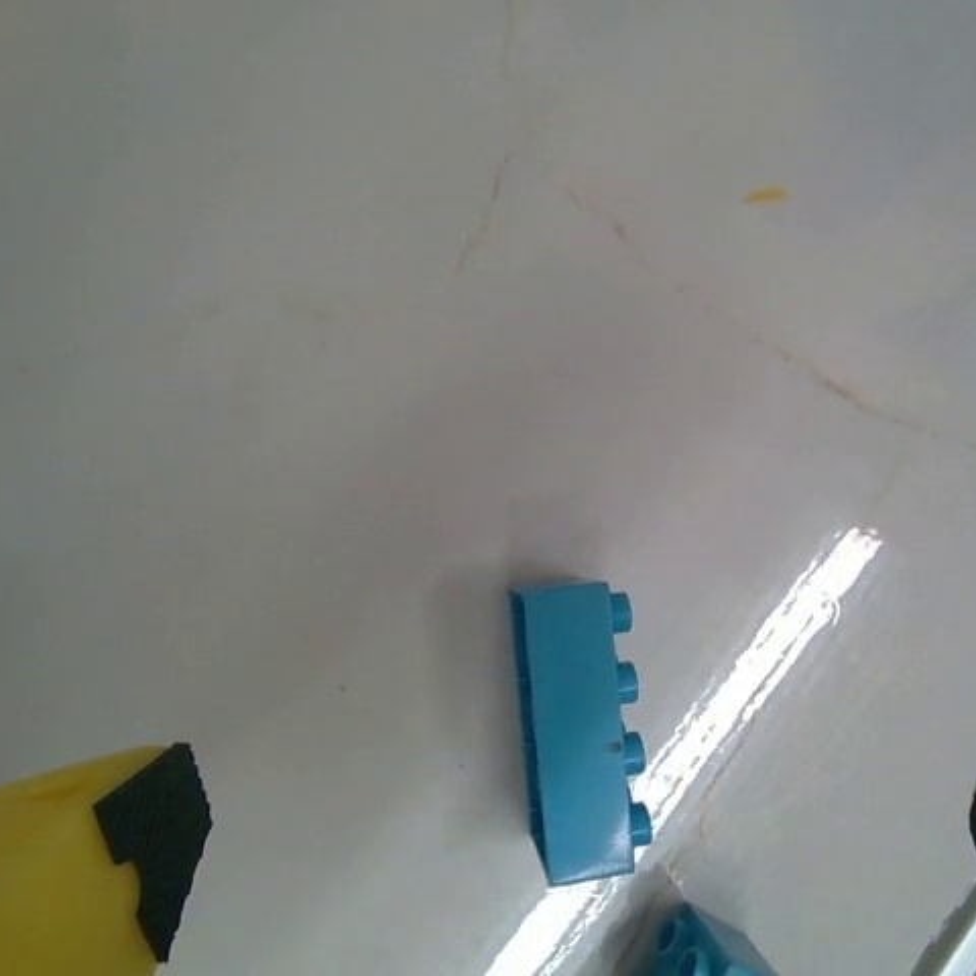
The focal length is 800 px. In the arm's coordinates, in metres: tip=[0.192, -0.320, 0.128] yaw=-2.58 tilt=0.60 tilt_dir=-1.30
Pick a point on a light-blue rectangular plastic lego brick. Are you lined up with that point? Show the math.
Light-blue rectangular plastic lego brick: pixel (580, 751)
Going straight down, the gripper lands at: (500, 680)
Offset right in the picture ≈ 0.015 m
Offset up in the picture ≈ -0.013 m
Picture right, in the arm's axes = (cos(yaw), sin(yaw)) = (cos(-2.58), sin(-2.58)) = (-0.846, -0.533)
Picture up, in the arm's axes = (-sin(yaw), cos(yaw)) = (0.533, -0.846)
Move = offset right × picture right + offset up × picture up = 0.015 × (-0.846, -0.533) + (-0.013) × (0.533, -0.846) = (-0.020, 0.003) m
Target = tip + move = (0.192, -0.320) + (-0.020, 0.003) = (0.172, -0.317) m
Distance to move = √((-0.020)² + 0.003²) = 0.02022 m
Lined up (within 0.02 m)? 0.02022 ≥ 0.02, so no
